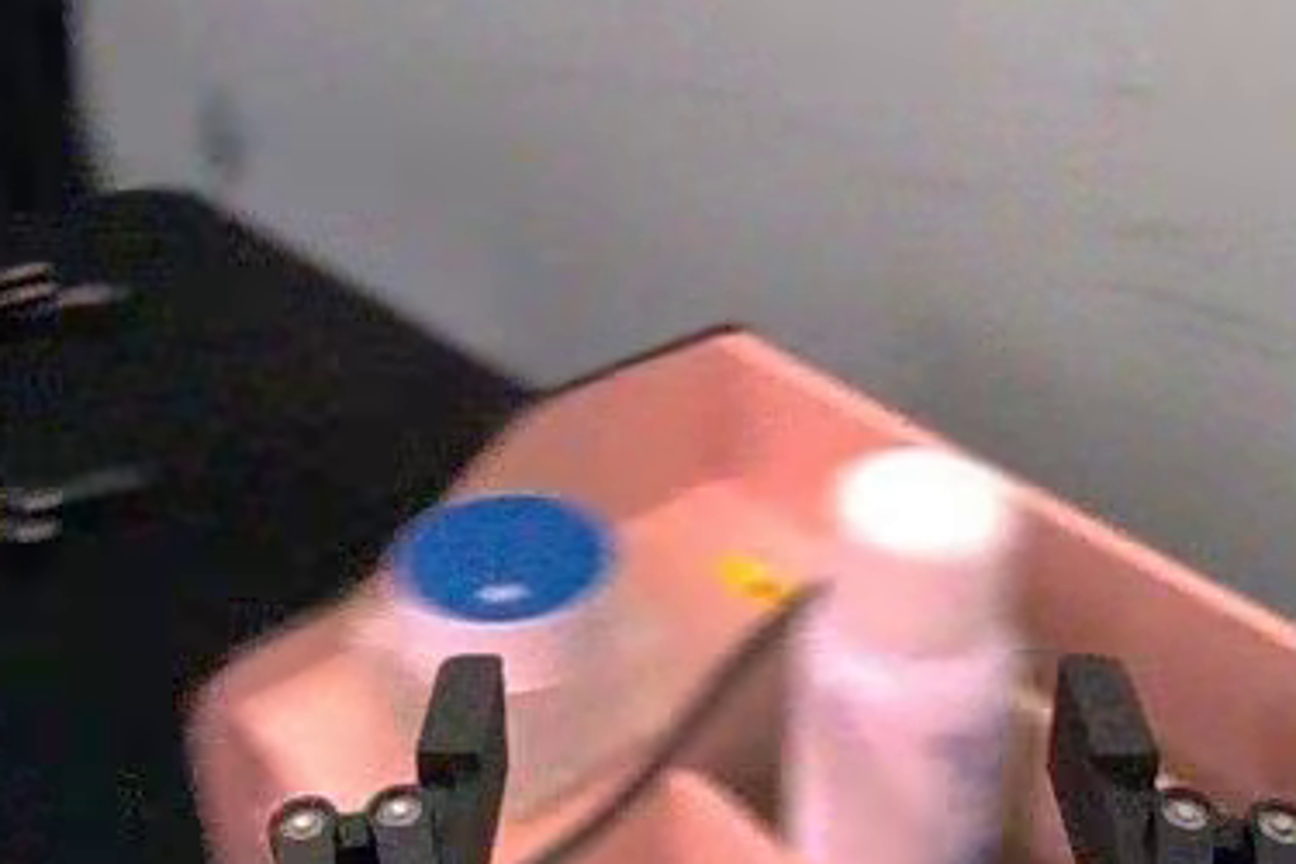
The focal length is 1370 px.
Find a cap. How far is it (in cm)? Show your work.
Position in the image: (927, 523)
Opposite edges: (918, 655), (931, 452)
Apparent span = √((931 - 918)² + (655 - 452)²) = 203 px
Physical span ≈ 3.9 cm
Distance = focal length · physical span / apparent span = 1370 · 3.9 / 203 = 26.3 cm
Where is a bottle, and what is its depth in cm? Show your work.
Position in the image: (907, 654)
Opposite edges: (791, 707), (1015, 714)
Apparent span = √((1015 - 791)² + (714 - 707)²) = 224 px
Physical span ≈ 4.5 cm
Distance = focal length · physical span / apparent span = 1370 · 4.5 / 224 = 27.5 cm
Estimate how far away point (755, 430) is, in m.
0.438
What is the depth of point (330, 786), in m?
0.332
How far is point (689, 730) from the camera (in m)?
0.311
